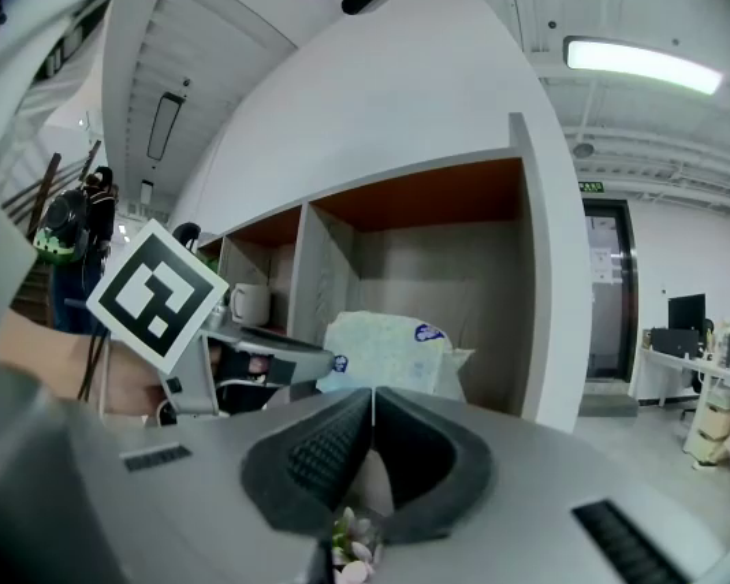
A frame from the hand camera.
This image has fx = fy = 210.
Operator: Find the distance between the pack at x=386, y=349 and the camera.
Robot: about 182 mm
Operator: How far are the spot at pixel x=468, y=174 and the pack at x=386, y=349 from each other?
Robot: about 177 mm
Operator: Give me the range from the camera to the spot at pixel x=263, y=301.
Robot: about 437 mm
Operator: Does the spot at pixel x=323, y=218 lie beyond 200 mm of the camera? Yes or no?
Robot: yes
